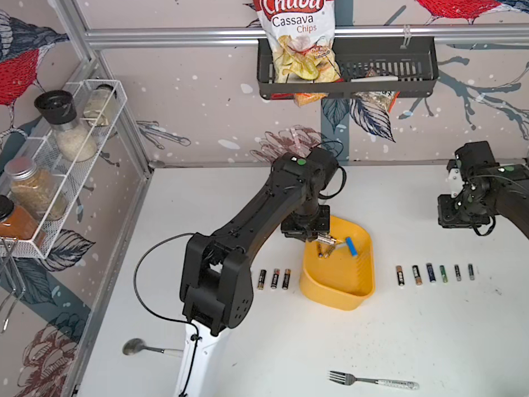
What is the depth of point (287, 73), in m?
0.89
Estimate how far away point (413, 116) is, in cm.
119.0
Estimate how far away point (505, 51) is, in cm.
103.4
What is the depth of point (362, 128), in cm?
121.4
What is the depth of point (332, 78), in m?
0.90
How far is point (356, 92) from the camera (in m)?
0.92
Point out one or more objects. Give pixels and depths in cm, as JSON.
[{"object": "red cassava chips bag", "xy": [301, 33], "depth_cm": 86.0}]
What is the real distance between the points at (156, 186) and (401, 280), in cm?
75.8
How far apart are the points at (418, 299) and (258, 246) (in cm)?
51.4
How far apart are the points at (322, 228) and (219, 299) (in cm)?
31.8
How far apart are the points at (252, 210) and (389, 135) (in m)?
0.72
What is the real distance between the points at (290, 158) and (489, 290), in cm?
59.8
